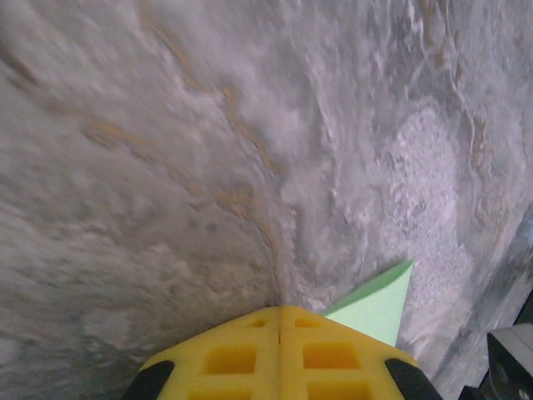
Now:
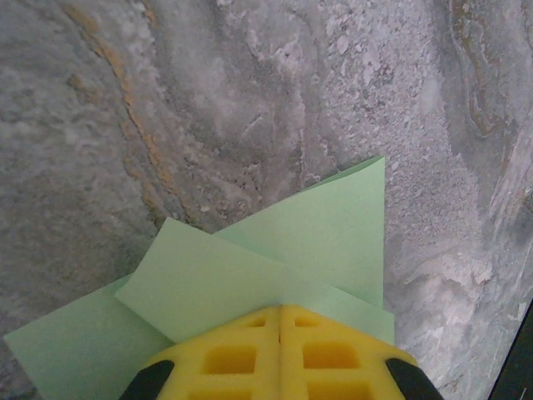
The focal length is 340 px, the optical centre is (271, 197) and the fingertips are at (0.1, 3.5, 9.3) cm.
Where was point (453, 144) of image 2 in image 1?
[459, 239]
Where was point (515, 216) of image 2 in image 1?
[498, 278]
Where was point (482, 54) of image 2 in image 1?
[489, 172]
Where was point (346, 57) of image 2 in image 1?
[398, 204]
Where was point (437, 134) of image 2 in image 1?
[449, 235]
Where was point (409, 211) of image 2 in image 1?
[421, 293]
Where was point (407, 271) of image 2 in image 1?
[413, 335]
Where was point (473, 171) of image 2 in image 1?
[471, 254]
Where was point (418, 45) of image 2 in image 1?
[445, 181]
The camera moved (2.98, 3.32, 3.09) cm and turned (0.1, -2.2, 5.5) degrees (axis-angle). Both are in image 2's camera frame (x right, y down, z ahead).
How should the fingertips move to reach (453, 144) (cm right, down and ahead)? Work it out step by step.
Match in image 1: (459, 239)
Lens distortion: small
Corrected for the turn = (459, 239) rotated by (-0.1, 2.2, -5.5) degrees = (480, 221)
Disparity in y = 221 − 144 = 77 px
Pixels from centre = 221 − 197 = 24 px
Depth = (focal length × move down − pixels from centre × move ahead) ÷ disparity = (340 × 3.32 − 24 × 3.09) ÷ 77 = (1128.8 − 74.16) ÷ 77 = 1054.64 ÷ 77 = 13.7 cm
Right of the camera = (x − centre x) × depth ÷ focal length = (453 − 271) × 13.7 ÷ 340 = 7.3 cm
Down from the camera = (y − centre y) × depth ÷ focal length = (144 − 197) × 13.7 ÷ 340 = -2.1 cm
From the fingertips = (right, down, depth) − fingertips = (7.3, -2.1, 13.7) − (0.1, 3.5, 9.3) = (7.2, -5.6, 4.4) cm
Is that point where the fingertips would close? no
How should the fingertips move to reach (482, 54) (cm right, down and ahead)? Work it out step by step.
Match in image 1: (489, 172)
Lens distortion: small
Corrected for the turn = (489, 172) rotated by (-0.1, 2.2, -5.5) degrees = (504, 150)
Disparity in y = 150 − 54 = 96 px
Pixels from centre = 150 − 197 = -47 px
Depth = (focal length × move down − pixels from centre × move ahead) ÷ disparity = (340 × 3.32 − (-47) × 3.09) ÷ 96 = (1128.8 − (-145.23)) ÷ 96 = 1274.03 ÷ 96 = 13.3 cm
Right of the camera ≈ 8.4 cm
Down from the camera ≈ -5.7 cm
From the fingertips = (right, down, depth) − fingertips = (8.4, -5.7, 13.3) − (0.1, 3.5, 9.3) = (8.3, -9.2, 4.0) cm
Is that point where the fingertips would close? no
